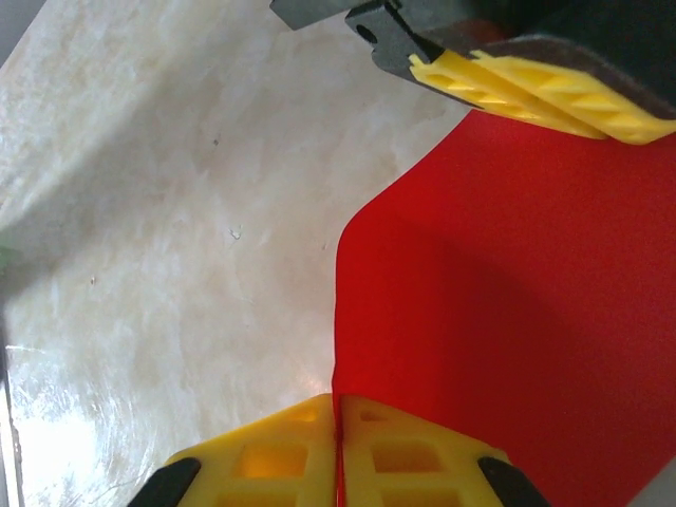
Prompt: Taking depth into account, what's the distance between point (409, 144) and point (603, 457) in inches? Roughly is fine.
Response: 4

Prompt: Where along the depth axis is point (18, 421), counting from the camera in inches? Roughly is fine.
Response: 9

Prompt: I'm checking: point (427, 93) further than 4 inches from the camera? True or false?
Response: True.

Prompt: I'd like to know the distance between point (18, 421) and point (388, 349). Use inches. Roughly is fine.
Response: 9

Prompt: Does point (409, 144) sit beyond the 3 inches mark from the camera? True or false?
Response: True.

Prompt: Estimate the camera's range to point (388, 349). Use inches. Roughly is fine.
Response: 5

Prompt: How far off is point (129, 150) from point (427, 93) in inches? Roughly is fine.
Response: 7

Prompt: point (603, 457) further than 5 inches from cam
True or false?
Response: False.

